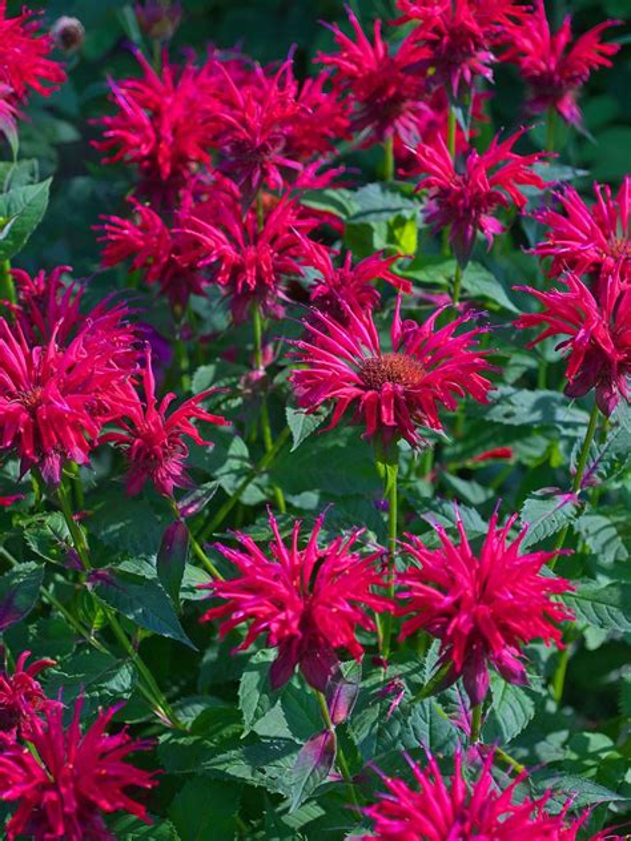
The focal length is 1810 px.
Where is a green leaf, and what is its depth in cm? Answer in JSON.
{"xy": [533, 410], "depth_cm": 69.2}
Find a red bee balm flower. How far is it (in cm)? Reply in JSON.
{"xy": [386, 373], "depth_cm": 59.4}
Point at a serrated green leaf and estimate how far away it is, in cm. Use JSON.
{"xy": [144, 606], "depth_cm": 59.0}
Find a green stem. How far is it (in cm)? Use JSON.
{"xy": [111, 615], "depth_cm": 60.6}
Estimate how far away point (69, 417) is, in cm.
57.3
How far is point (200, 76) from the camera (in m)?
0.75
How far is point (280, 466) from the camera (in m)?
0.68
